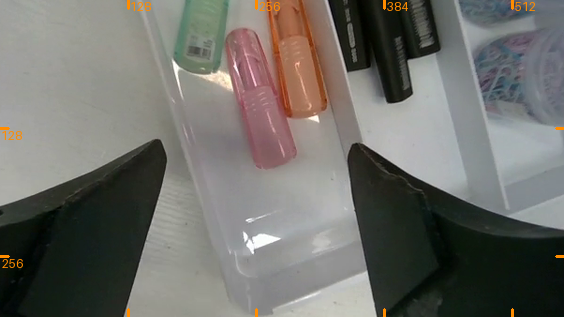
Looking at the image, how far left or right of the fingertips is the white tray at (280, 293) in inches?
right by 0.5 inches
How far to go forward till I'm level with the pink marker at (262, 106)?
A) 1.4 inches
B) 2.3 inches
B) 2.3 inches
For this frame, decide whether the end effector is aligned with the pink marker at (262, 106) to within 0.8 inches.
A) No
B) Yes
A) No
